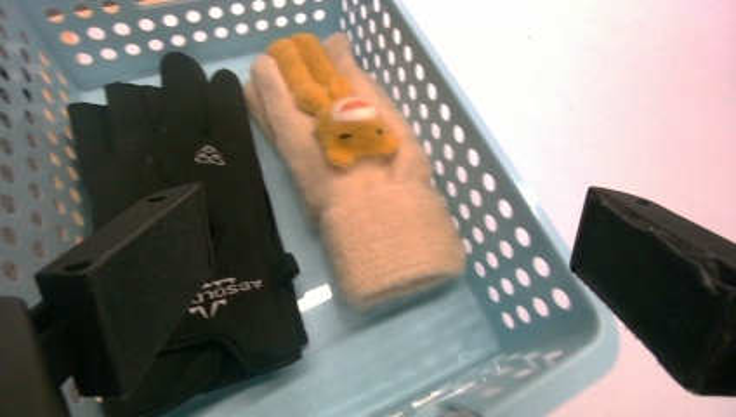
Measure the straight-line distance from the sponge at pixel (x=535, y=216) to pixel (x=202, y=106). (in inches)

not in the image

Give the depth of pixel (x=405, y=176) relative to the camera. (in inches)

8.1

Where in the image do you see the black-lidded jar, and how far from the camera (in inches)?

not found

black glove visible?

yes

